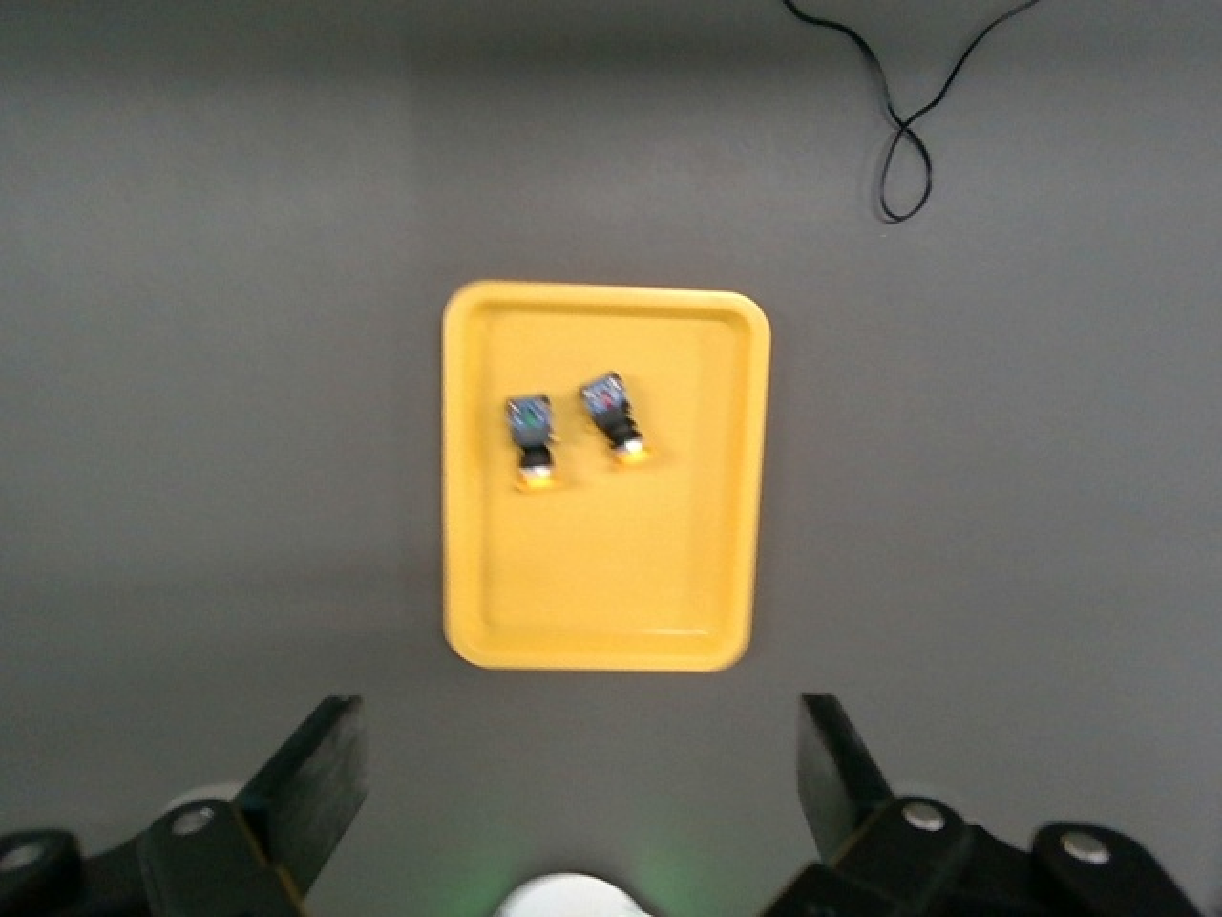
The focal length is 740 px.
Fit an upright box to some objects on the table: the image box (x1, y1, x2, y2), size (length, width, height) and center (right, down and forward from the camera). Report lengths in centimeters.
yellow tray: [443, 281, 769, 671], [33.5, 26.8, 2.9], [-0.7, 2.4, 64.4] cm

